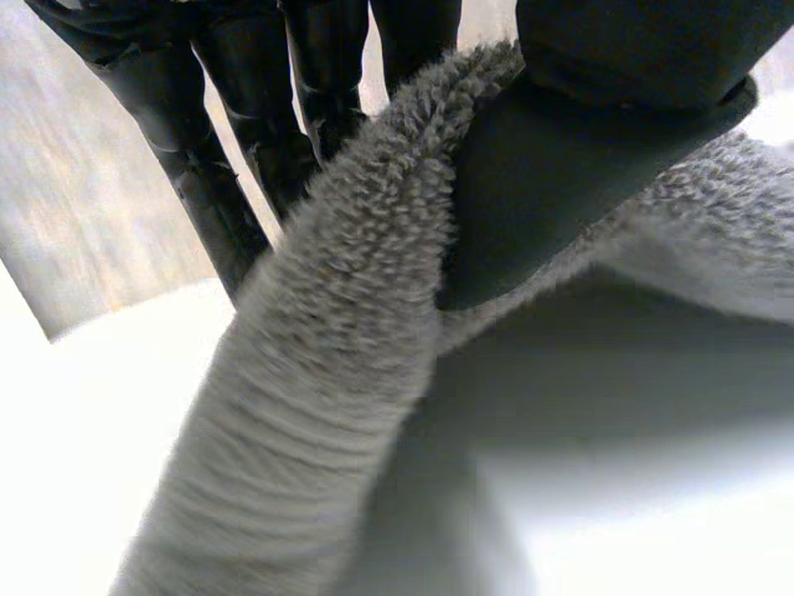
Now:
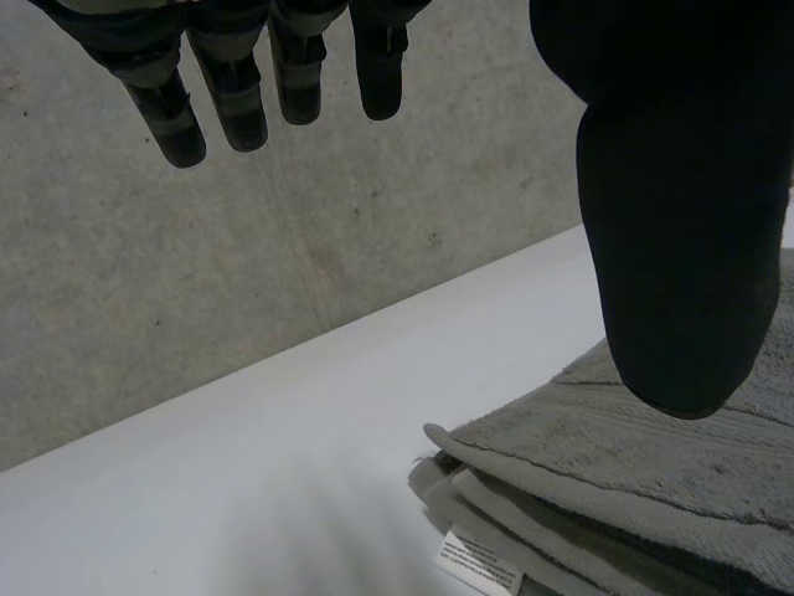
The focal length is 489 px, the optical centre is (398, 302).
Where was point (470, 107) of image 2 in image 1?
out of view
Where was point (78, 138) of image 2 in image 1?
out of view
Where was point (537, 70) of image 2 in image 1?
out of view
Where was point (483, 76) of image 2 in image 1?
out of view
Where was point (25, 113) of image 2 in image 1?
out of view
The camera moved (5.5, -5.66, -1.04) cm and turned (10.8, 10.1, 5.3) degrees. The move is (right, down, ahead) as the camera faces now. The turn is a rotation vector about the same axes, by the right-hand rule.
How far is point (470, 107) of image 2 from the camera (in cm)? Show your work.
Same point in image 1: out of view, so can't triangulate
Estimated depth ≈ 79.2 cm
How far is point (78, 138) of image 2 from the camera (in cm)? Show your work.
Same point in image 1: out of view, so can't triangulate
Estimated depth ≈ 57.3 cm
